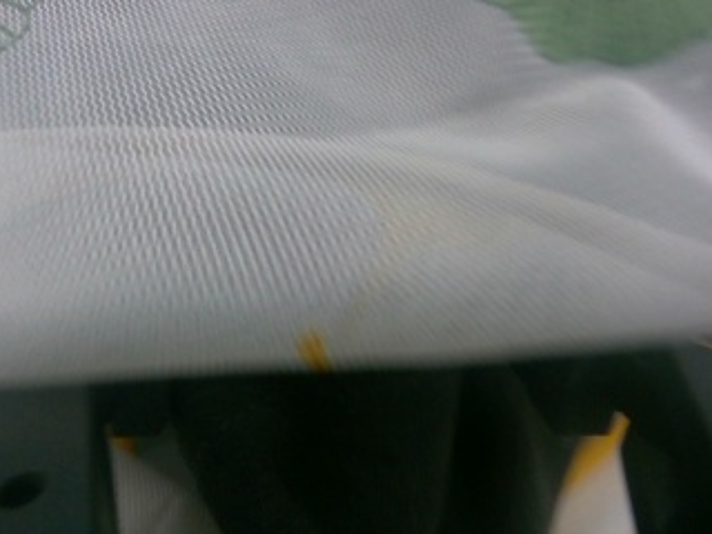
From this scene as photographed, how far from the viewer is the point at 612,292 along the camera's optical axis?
9.0 centimetres

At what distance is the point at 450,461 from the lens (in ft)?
0.333

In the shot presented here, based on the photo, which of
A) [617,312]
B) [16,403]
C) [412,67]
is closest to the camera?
[16,403]

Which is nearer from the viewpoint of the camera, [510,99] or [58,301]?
[58,301]

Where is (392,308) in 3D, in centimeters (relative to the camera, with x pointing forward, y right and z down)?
(8.5, 0.6, 0.7)

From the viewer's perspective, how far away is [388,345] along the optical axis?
0.283ft

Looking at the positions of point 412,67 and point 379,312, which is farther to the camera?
point 412,67

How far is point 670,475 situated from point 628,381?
0.050 ft

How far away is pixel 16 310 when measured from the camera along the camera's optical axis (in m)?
0.076

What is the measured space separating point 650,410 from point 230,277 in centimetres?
6.9

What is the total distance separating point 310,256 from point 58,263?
45 mm

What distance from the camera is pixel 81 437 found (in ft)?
0.196

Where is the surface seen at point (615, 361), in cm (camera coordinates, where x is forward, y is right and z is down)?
(8.5, 4.4, 1.6)

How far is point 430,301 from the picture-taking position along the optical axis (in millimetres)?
85

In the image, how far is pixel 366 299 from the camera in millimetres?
85

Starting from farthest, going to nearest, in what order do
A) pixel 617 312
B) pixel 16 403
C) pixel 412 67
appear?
pixel 412 67 > pixel 617 312 > pixel 16 403

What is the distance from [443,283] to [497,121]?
8.4 cm

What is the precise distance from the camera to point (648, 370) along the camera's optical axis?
0.258 feet

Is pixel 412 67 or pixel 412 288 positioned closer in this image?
pixel 412 288

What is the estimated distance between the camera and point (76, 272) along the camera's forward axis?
8.0 centimetres

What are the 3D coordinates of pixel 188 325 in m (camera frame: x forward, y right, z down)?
(0.079, -0.028, 0.010)

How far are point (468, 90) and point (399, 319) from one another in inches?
4.03

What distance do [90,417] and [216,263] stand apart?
0.031m
